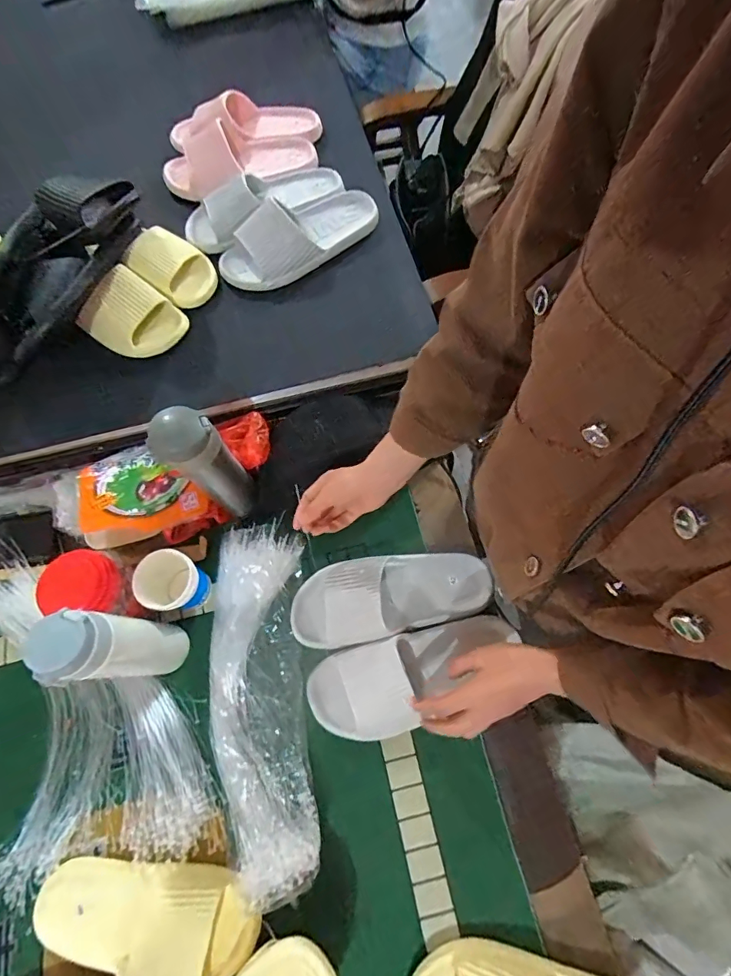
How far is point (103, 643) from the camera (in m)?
0.469
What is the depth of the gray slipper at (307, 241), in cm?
71.3
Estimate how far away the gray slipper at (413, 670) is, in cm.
56.4
